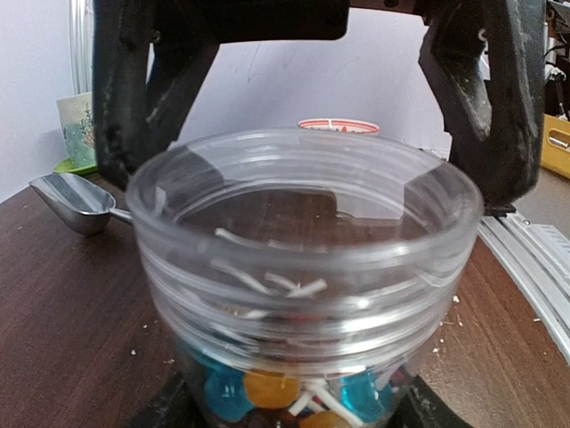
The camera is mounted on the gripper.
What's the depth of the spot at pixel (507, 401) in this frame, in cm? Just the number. 11.4
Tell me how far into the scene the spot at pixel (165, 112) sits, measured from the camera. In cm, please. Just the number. 7.1
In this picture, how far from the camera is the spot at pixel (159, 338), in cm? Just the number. 16.0
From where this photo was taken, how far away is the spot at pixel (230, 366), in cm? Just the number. 6.3
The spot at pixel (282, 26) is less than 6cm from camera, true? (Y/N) N
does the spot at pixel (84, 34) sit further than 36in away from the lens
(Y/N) N
